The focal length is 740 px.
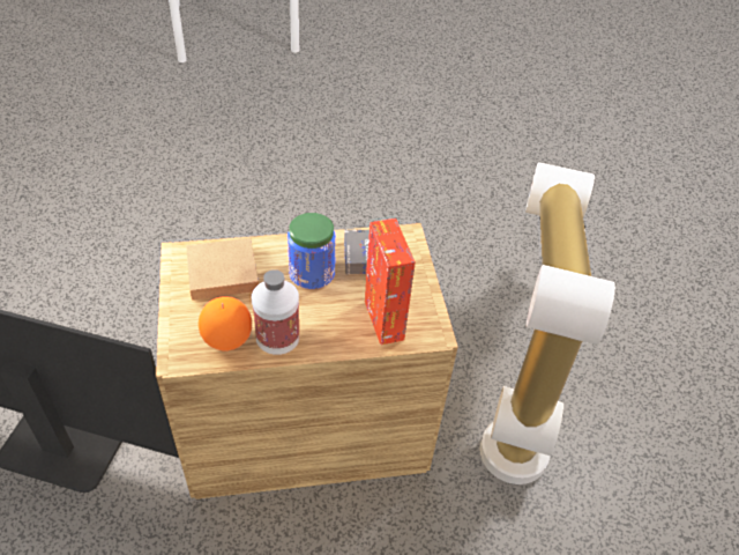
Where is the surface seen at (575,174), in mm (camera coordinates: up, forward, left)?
(205, 1473, -408)

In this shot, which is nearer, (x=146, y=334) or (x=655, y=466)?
(x=655, y=466)

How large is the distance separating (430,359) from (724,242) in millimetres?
1160

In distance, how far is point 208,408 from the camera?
1177mm

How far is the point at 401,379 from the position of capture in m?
1.202

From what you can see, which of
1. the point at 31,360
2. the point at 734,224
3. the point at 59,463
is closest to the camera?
the point at 31,360

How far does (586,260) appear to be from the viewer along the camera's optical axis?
1.243 meters

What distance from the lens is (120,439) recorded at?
1.364 m

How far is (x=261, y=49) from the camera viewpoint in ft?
8.176

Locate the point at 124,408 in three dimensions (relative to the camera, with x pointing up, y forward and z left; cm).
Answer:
(-22.9, 126.8, 42.8)

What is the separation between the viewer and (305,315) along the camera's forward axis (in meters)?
1.194

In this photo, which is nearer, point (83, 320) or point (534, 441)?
point (534, 441)

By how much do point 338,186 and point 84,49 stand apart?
109.8 cm

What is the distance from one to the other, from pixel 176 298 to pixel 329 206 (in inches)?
32.64

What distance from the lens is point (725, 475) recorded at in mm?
1491

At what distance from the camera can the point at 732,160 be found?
2192mm

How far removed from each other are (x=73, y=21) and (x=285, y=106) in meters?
0.920
